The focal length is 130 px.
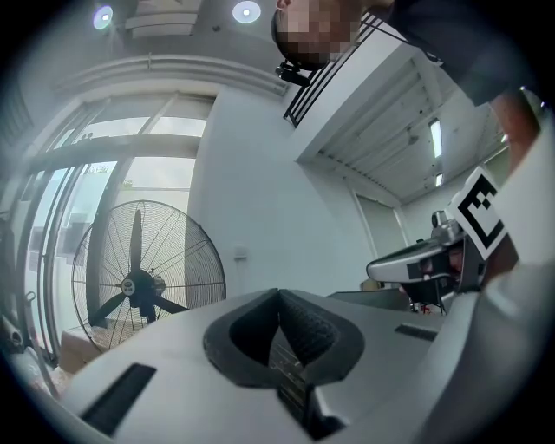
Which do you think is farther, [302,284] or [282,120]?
[282,120]

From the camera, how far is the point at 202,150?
119.4 centimetres

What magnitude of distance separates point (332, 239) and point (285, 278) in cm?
80.0

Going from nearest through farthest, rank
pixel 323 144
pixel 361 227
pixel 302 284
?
pixel 302 284
pixel 323 144
pixel 361 227

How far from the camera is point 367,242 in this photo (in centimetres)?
190.8

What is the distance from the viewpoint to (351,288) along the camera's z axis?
4.483 ft

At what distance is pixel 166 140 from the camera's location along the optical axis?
4.254 feet

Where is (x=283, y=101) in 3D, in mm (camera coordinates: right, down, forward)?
(159, -3246, 2733)

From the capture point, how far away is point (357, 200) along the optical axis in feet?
7.114

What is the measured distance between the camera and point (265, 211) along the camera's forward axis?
1.253 meters

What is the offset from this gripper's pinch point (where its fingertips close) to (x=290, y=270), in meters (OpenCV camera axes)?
(0.108, 0.378, 1.025)

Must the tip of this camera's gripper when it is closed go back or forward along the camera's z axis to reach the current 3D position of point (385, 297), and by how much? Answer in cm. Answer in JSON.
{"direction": "forward", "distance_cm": 37.7}

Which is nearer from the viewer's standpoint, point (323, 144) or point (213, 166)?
point (213, 166)

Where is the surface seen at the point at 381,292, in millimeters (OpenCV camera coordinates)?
(573, 389, 556)

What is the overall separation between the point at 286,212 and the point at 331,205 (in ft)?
2.687

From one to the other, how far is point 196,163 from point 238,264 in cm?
105.3

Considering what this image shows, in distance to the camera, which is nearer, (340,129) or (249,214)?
(249,214)

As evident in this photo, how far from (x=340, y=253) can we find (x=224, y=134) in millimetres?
2094

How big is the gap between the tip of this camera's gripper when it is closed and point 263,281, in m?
0.989

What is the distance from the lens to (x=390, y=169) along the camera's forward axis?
246.4 cm

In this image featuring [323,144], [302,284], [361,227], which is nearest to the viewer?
[302,284]

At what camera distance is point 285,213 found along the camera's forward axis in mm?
1349

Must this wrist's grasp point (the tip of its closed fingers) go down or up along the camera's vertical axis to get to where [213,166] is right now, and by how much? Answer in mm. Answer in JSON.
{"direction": "up", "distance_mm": 613}

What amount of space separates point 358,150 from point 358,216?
1.226 m

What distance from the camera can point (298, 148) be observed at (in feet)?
5.757

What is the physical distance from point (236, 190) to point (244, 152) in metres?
0.590

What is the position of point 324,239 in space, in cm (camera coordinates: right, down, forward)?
(55.6, 20.3, 146.7)
